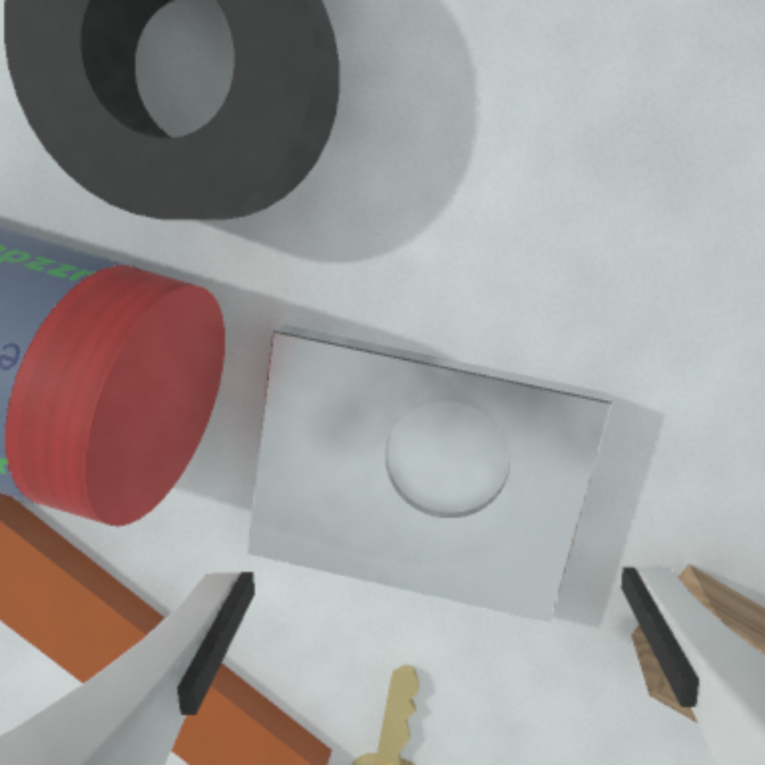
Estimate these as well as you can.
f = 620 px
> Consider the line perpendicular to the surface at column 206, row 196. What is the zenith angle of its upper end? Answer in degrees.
About 0 deg
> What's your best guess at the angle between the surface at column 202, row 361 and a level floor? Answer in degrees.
About 90 deg
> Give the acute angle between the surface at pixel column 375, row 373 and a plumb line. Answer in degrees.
About 90 deg
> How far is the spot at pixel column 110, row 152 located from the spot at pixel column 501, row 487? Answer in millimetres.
About 115 millimetres
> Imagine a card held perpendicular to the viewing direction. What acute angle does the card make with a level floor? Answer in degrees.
About 19 deg
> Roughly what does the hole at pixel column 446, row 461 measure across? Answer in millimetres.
About 31 millimetres
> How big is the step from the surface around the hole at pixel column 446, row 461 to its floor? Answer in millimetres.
About 3 millimetres
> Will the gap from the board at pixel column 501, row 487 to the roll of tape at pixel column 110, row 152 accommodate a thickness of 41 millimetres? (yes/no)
No
